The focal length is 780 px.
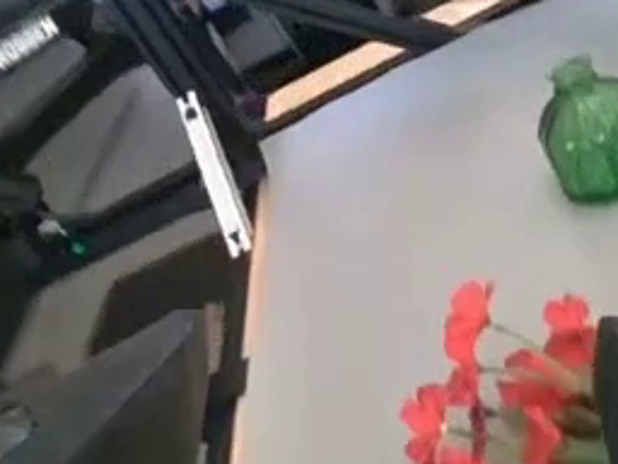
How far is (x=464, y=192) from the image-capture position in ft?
1.769

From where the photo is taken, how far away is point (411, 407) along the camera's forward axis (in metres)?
0.348

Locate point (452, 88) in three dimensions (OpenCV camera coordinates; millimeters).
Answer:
(120, -120, 641)

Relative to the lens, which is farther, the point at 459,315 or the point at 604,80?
the point at 604,80

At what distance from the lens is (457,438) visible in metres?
0.348

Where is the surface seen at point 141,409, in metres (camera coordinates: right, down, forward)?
(-0.016, 0.017, 0.078)

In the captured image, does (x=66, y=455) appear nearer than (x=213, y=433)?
Yes

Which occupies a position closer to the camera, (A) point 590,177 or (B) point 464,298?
(B) point 464,298

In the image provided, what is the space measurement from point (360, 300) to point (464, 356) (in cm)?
17.5

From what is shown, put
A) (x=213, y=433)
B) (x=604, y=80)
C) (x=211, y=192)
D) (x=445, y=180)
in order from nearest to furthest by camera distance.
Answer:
(x=604, y=80) < (x=213, y=433) < (x=445, y=180) < (x=211, y=192)

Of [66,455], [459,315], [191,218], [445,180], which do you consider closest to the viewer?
[66,455]

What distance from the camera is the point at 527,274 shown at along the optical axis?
44.7 centimetres

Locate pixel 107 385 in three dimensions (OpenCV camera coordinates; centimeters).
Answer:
(-2.0, 1.5, 8.0)

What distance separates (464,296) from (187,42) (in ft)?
1.319

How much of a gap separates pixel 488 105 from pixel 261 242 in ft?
0.694

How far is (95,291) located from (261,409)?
237.2 centimetres

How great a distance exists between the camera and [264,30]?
278.4cm

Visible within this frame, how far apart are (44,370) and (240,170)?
1999 millimetres

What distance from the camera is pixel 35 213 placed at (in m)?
0.772

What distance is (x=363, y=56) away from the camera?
80.5 centimetres

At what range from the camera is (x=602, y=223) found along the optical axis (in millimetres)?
446

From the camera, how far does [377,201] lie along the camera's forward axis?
58.6cm

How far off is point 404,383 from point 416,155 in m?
0.226
